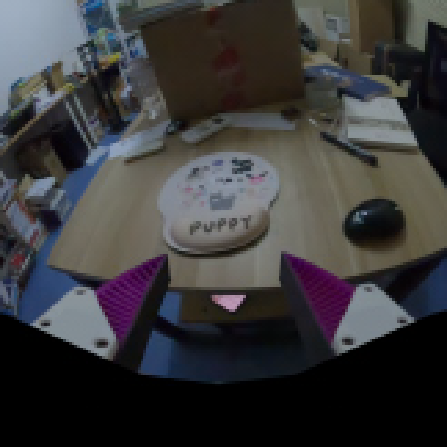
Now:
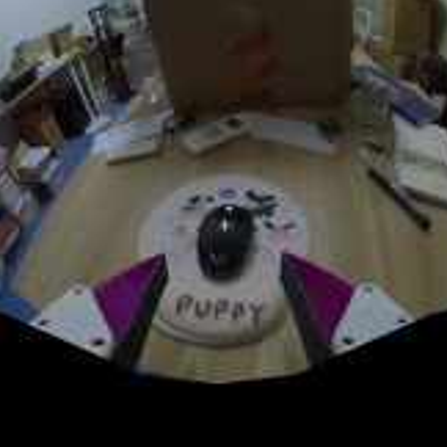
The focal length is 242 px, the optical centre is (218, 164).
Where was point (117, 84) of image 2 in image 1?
[110, 116]
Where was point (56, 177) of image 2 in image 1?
[63, 205]
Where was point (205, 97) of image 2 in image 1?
[195, 106]
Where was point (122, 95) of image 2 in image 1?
[116, 126]
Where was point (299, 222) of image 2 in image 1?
[270, 170]
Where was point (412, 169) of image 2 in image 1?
[357, 127]
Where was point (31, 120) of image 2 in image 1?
[33, 153]
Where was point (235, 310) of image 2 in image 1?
[231, 222]
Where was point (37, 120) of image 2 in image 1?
[39, 153]
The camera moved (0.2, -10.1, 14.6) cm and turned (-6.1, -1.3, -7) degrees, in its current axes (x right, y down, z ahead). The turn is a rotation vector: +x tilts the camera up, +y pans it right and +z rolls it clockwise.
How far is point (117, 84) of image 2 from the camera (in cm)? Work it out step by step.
Same point in image 1: (110, 116)
Lens distortion: too large to triangulate
Depth ≈ 255.0 cm
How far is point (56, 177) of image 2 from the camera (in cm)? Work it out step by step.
Same point in image 1: (63, 205)
Lens distortion: too large to triangulate
Depth ≈ 150.1 cm
